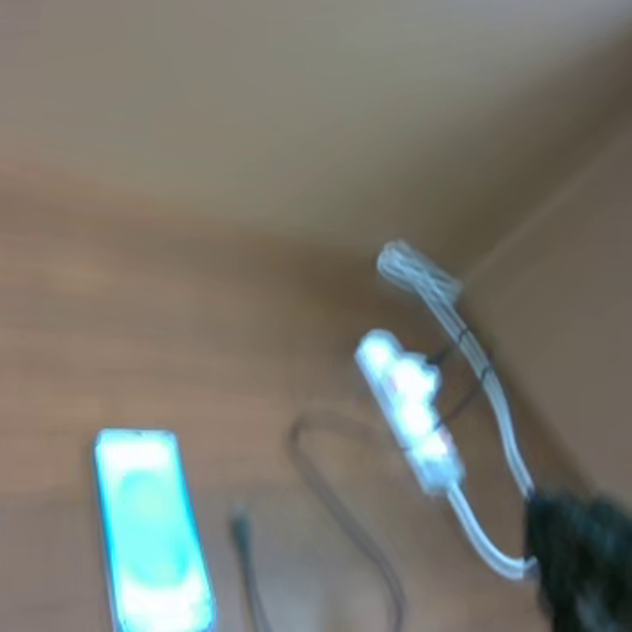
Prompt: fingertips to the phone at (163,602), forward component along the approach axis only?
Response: 0.206 m

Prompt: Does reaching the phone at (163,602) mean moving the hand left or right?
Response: left

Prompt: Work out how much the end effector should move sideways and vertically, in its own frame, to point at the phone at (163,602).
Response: left 0.075 m / down 0.293 m

